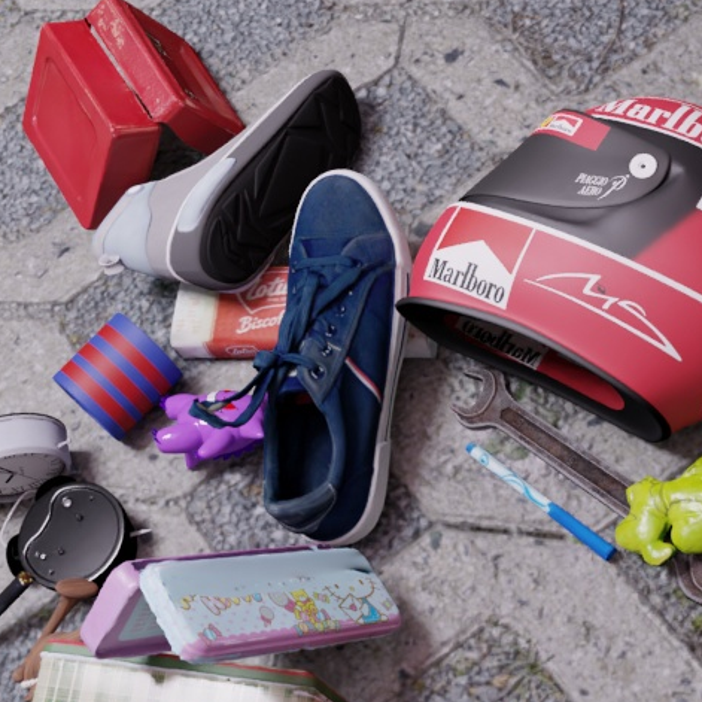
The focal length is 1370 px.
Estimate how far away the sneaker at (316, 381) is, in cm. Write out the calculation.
Edge pixels: (333, 170), (292, 533)
True size parallel to the image plane: about 27.3 cm
Apparent size = sqrt((333 - 292)^2 + (533 - 170)^2) = 365 px
Depth = focal length * true size / apparent size = 1370 * 27.3 / 365 = 102.5 cm
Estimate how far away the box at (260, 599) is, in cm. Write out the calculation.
Edge pixels: (80, 629), (394, 599)
True size parallel to the image plane: about 21.3 cm
Apparent size = sqrt((394 - 80)^2 + (629 - 599)^2) = 315 px
Depth = focal length * true size / apparent size = 1370 * 21.3 / 315 = 92.6 cm
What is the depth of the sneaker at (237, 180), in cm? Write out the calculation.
Edge pixels: (100, 264), (358, 102)
True size parallel to the image plane: about 26.0 cm
Apparent size = sqrt((358 - 100)^2 + (264 - 102)^2) = 305 px
Depth = focal length * true size / apparent size = 1370 * 26.0 / 305 = 116.8 cm
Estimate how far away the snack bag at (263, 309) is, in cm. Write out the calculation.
Edge pixels: (169, 344), (431, 342)
True size parallel to the image plane: about 21.6 cm
Apparent size = sqrt((431 - 169)^2 + (344 - 342)^2) = 262 px
Depth = focal length * true size / apparent size = 1370 * 21.6 / 262 = 112.9 cm
